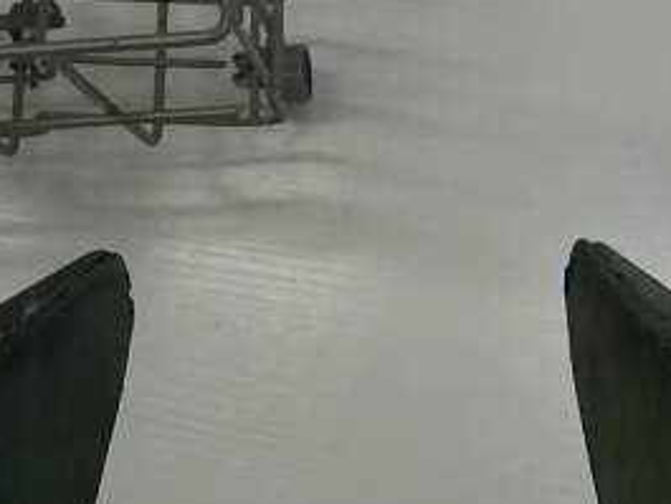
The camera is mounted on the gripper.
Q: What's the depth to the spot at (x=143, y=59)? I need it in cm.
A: About 43.7 cm.
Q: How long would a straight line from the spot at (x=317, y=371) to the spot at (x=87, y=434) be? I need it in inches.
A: approx 12.0 in
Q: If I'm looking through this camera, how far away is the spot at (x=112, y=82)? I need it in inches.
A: That's 17.7 in.
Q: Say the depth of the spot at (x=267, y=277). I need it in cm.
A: 44.2 cm.
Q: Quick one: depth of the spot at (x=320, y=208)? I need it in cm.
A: 44.4 cm or so.
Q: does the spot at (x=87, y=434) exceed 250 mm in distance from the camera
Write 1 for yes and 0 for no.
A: 0
